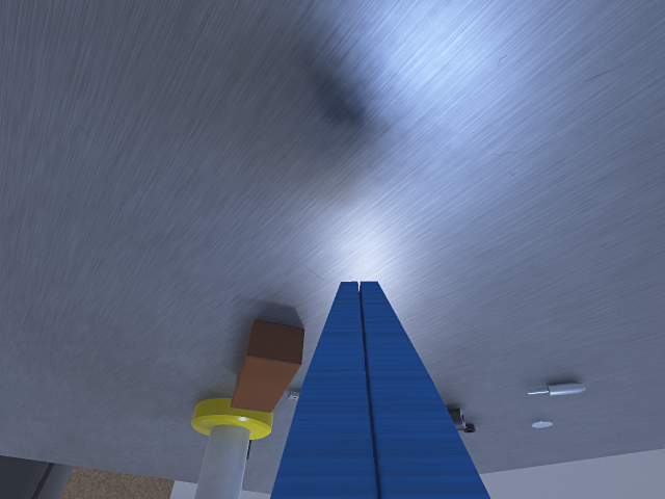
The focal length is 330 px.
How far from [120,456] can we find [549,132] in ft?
2.54

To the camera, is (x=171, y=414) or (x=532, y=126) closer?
(x=532, y=126)

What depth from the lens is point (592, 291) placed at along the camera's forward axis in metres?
0.21

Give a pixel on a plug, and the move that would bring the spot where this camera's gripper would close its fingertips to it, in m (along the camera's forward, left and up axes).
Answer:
[560, 389], offset (0.166, -0.196, -0.110)

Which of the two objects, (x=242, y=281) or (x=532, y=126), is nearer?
(x=532, y=126)

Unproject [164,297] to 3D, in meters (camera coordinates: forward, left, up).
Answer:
(0.224, 0.112, -0.032)

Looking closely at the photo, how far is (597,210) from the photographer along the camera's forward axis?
16.1cm

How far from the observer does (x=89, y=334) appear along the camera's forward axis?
0.26 meters

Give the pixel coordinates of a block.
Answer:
(267, 366)

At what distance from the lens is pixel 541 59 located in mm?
114

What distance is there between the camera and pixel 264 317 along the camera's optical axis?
23.9 centimetres

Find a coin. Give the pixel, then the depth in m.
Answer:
(542,423), 0.390 m

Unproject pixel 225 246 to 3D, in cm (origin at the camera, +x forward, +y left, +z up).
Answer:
(18.6, 5.9, 0.1)

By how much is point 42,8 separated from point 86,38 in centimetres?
1.3

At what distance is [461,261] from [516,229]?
0.03 meters

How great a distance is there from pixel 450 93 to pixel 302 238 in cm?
9.7

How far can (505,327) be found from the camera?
0.792ft

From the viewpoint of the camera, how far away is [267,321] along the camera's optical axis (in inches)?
9.59

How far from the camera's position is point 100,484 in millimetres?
1578
